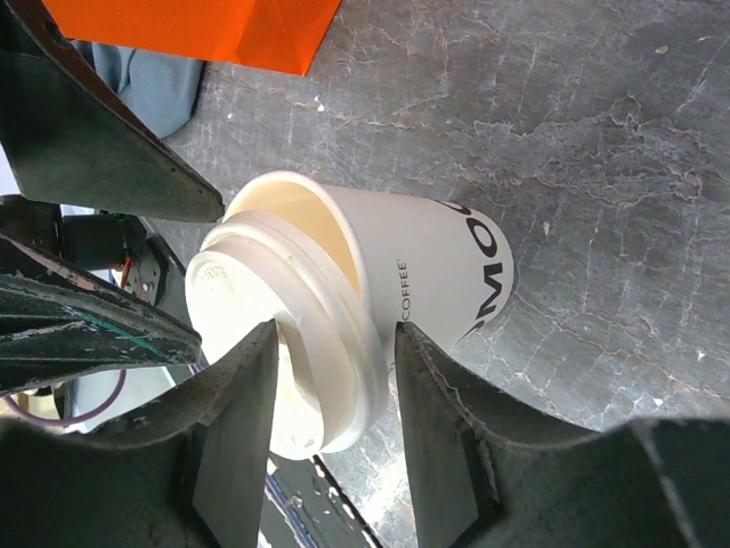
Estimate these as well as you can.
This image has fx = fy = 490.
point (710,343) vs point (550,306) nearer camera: point (710,343)
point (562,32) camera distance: 0.201 meters
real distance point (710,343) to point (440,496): 0.150 meters
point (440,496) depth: 0.078 meters
